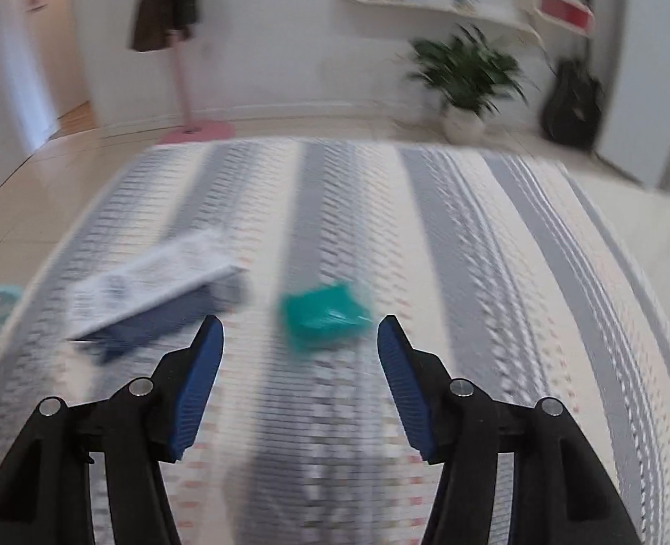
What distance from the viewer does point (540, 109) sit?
1393 mm

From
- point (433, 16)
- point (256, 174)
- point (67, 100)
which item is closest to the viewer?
point (256, 174)

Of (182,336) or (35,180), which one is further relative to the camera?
(35,180)

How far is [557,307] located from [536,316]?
0.028m

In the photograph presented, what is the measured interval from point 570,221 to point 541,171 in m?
0.109

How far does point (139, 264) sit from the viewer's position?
20.8 cm

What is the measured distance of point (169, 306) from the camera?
19.9cm

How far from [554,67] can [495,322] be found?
1831 mm

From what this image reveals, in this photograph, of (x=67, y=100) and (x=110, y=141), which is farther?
(x=67, y=100)

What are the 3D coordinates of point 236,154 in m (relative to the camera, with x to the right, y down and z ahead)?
(-0.124, -0.150, 0.386)

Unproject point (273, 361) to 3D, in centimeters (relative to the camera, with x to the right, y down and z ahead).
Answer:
(-3.9, 5.9, 20.6)

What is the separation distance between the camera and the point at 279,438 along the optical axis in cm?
17.2

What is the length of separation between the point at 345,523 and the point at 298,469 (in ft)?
0.139

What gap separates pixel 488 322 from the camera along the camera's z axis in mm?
230

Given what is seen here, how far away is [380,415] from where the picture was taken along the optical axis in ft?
0.604

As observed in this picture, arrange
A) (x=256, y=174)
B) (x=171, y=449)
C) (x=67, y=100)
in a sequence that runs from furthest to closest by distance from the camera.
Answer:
(x=67, y=100) → (x=256, y=174) → (x=171, y=449)

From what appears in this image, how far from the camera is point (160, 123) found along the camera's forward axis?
1437 mm

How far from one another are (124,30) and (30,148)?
1.224 meters

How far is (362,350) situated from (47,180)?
1839mm

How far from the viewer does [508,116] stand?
1.446 metres

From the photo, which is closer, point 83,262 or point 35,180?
point 83,262

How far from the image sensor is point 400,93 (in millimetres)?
1398

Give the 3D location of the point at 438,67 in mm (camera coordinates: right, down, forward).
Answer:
(442, -813, 1099)
